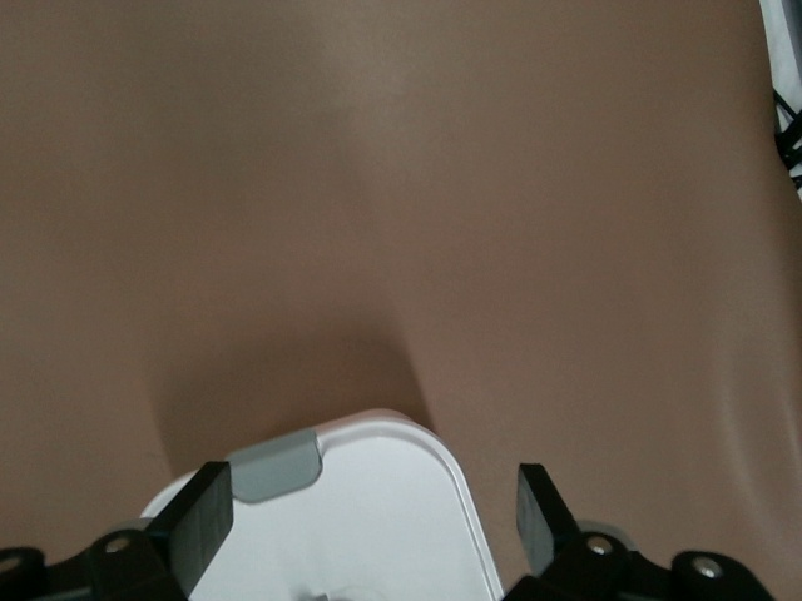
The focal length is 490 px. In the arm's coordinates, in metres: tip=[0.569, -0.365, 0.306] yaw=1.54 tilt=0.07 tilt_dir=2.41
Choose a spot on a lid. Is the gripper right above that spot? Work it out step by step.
Lid: pixel (382, 526)
Going straight down, the gripper lands at: (379, 360)
Error right in the image: about 0.001 m
Error up in the image: about -0.091 m
Image right, in the arm's axes = (cos(yaw), sin(yaw)) = (cos(1.54), sin(1.54)) = (0.031, 1.000)
Image up, in the arm's axes = (-sin(yaw), cos(yaw)) = (-1.000, 0.031)
Move = error right * image right + error up * image up = 0.001 * (0.031, 1.000) + (-0.091) * (-1.000, 0.031) = (0.091, -0.002) m
Target = tip + move = (0.569, -0.365) + (0.091, -0.002) = (0.660, -0.367) m
Distance to move = sqrt(0.091^2 + (-0.002)^2) = 0.091 m
Lined up (within 0.02 m)? 0.091 >= 0.02, so no
